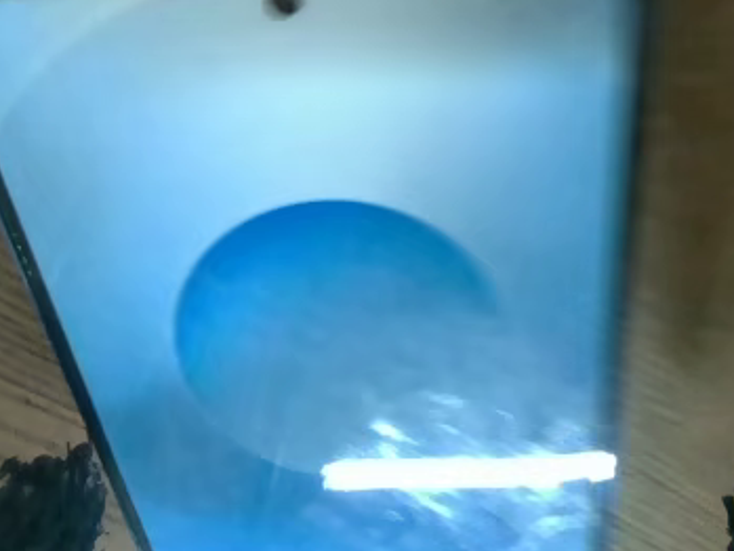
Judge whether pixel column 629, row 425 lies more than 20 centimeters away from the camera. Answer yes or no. no
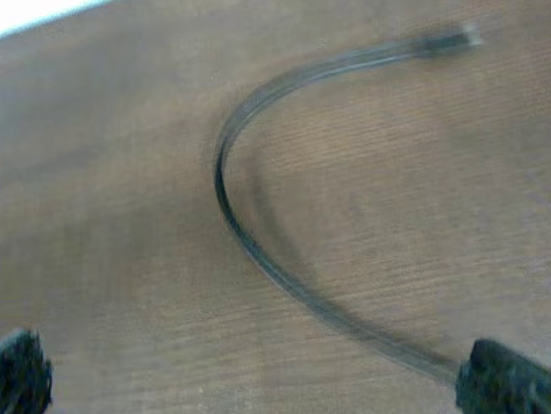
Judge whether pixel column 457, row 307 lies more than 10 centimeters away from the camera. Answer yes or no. yes
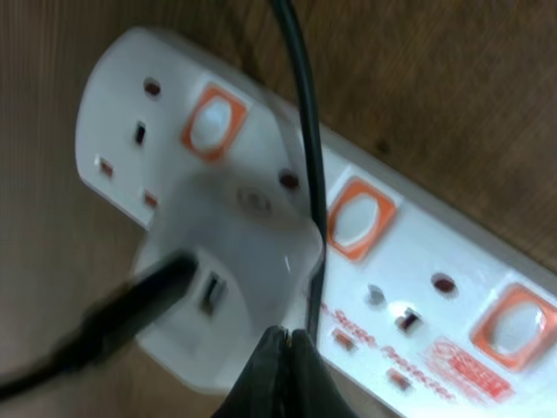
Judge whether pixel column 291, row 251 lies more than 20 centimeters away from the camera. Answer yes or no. no
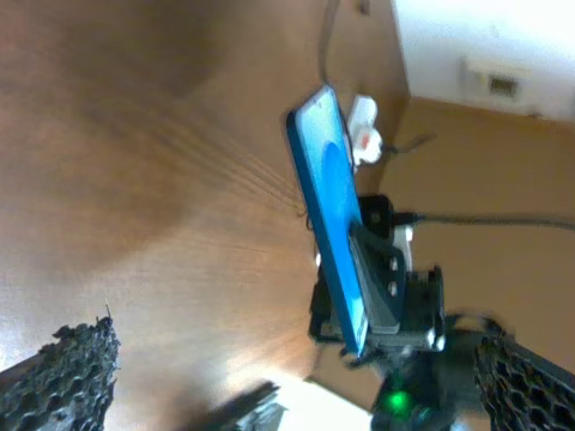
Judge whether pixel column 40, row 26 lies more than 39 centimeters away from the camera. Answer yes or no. no
